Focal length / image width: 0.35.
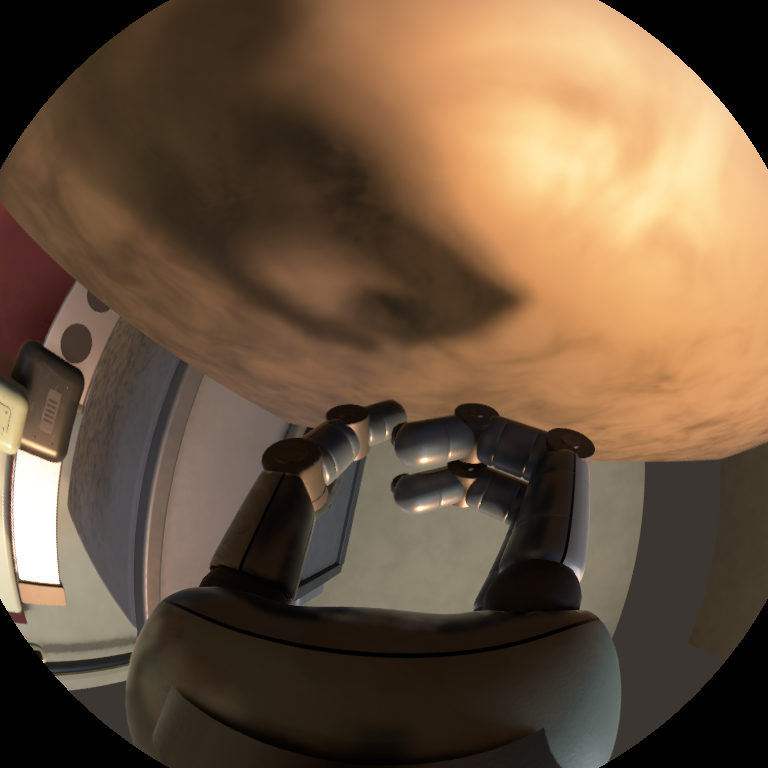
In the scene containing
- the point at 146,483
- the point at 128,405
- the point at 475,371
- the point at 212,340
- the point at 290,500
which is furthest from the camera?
the point at 128,405

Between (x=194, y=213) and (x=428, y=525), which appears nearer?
(x=194, y=213)

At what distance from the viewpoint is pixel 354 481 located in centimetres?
144.8

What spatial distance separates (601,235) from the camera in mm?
49

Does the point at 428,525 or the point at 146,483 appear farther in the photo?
the point at 428,525

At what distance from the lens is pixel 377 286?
0.315 feet

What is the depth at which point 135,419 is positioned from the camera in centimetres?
41.1

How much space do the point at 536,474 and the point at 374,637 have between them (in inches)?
2.27

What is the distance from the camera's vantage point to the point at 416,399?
0.207m

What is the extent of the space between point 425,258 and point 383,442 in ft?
7.068

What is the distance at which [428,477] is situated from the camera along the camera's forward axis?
0.091 m

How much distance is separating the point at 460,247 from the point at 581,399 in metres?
0.142

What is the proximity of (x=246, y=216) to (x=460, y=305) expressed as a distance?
0.279ft

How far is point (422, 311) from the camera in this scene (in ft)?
0.344

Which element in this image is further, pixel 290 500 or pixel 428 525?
pixel 428 525

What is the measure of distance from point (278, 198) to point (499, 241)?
0.067m

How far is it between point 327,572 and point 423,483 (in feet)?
4.613

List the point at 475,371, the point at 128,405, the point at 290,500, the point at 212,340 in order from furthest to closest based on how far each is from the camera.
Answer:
the point at 128,405, the point at 212,340, the point at 475,371, the point at 290,500

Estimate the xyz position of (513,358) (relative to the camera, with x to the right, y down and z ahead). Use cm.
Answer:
(6.5, -1.3, 12.2)

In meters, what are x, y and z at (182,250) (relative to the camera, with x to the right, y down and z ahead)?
(-0.091, -0.060, 0.084)

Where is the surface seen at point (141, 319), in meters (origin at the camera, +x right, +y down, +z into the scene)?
(-0.213, -0.057, 0.159)

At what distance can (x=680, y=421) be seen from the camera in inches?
5.16

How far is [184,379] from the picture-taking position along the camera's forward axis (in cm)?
41.2
